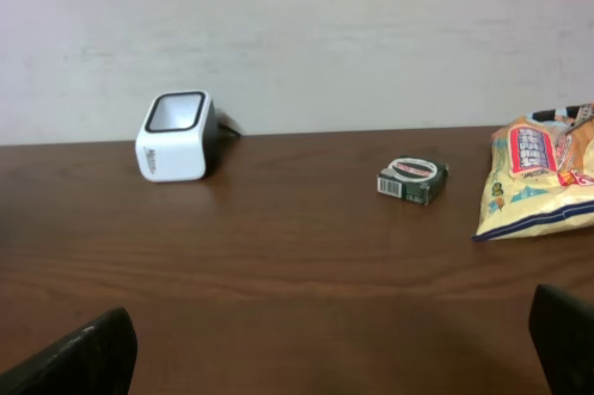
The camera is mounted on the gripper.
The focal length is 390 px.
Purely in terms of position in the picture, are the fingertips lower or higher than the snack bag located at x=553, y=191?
lower

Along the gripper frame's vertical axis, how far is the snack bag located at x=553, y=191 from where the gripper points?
down 7.5 centimetres

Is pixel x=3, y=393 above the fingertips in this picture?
no

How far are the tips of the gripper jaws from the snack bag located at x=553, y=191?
approximately 33.1 centimetres

